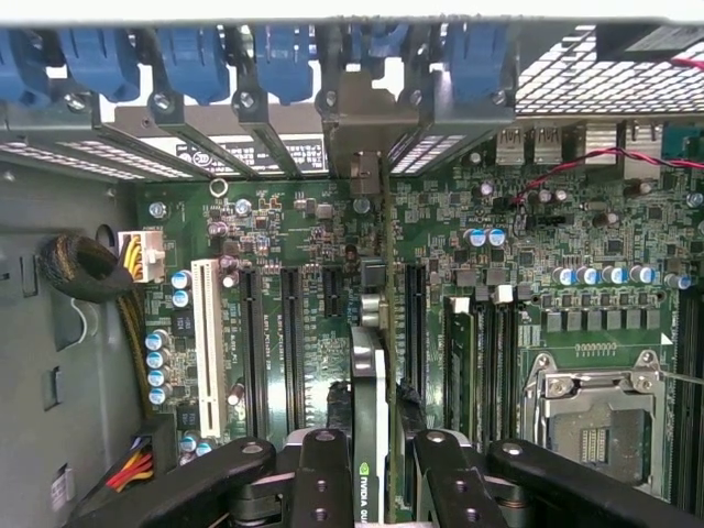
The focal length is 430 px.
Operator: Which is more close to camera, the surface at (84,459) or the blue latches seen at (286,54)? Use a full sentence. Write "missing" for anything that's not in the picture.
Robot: Comparing the surface at (84,459) with the blue latches seen at (286,54), the nearer to the camera is the blue latches seen at (286,54).
